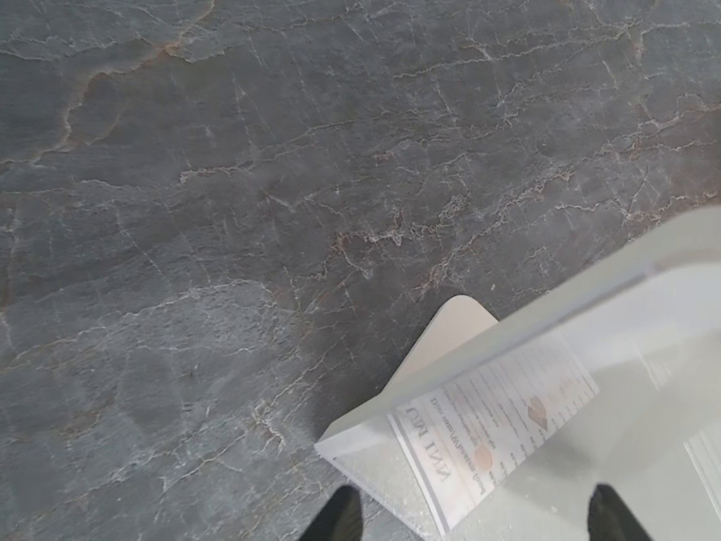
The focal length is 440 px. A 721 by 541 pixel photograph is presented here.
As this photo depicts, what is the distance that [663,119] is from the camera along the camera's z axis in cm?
29.7

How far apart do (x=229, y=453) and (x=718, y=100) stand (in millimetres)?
421

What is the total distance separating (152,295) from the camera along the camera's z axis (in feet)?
0.78

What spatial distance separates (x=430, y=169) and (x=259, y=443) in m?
0.17

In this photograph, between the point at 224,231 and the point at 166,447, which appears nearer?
the point at 166,447

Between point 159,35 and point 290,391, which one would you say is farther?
point 159,35

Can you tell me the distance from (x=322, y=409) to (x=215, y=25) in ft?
0.66

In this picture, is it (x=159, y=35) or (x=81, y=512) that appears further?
(x=159, y=35)

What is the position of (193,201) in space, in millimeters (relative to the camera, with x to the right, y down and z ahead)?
(-78, -32, 248)

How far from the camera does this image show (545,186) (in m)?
0.27

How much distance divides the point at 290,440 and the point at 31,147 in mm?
173

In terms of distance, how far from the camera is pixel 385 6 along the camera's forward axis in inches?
11.13

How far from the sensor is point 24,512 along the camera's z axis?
0.716 feet

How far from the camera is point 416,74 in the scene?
0.908ft

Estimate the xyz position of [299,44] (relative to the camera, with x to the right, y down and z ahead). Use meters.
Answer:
(-0.032, -0.123, 0.270)

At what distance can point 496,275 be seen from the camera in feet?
0.85

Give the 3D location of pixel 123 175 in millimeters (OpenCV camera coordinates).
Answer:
(-108, -43, 247)

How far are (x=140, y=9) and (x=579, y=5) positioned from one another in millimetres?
286

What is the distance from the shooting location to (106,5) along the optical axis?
26.1 centimetres

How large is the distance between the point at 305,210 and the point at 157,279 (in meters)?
0.07

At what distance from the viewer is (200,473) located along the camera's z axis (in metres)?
0.23
